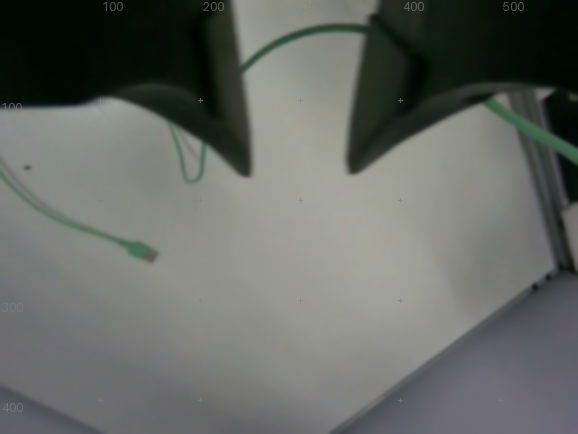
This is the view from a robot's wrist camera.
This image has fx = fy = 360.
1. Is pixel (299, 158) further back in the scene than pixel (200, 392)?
No
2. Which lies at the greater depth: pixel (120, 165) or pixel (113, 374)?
Pixel (113, 374)
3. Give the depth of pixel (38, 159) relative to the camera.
320 mm
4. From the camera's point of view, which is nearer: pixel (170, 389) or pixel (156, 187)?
Pixel (156, 187)
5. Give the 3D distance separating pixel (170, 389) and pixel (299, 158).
354 mm
